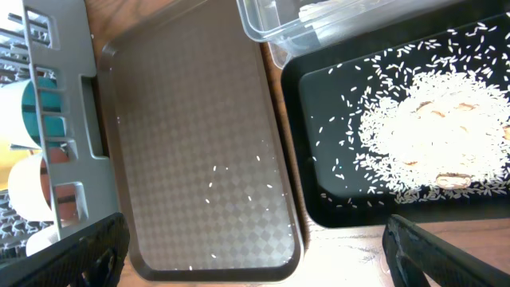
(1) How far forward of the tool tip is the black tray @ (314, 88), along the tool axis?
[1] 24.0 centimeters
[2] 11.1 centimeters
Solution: 1
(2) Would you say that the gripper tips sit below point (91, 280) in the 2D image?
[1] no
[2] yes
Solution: 1
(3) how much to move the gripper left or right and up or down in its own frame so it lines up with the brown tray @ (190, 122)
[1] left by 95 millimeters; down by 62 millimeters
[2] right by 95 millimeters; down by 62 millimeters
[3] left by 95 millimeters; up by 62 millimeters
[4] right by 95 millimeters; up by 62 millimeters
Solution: 1
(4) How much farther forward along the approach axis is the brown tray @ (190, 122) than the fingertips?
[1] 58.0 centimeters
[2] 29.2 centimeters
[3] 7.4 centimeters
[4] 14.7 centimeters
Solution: 2
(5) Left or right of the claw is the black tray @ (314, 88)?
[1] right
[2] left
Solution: 1
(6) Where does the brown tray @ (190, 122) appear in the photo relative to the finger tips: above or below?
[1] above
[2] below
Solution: 1
